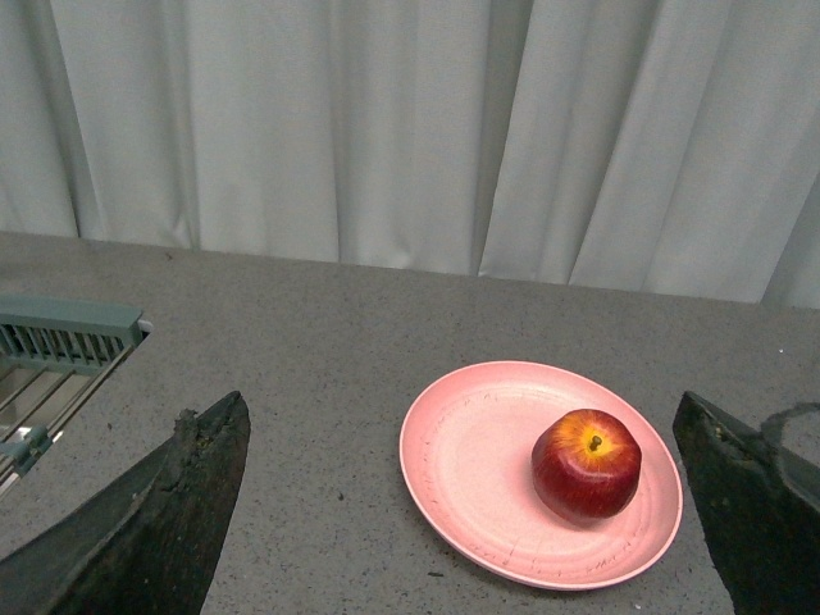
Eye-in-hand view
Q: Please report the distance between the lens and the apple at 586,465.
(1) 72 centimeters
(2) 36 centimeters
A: 2
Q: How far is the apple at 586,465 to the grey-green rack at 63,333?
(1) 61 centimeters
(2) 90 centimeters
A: 1
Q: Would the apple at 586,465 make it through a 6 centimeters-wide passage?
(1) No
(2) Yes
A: 1
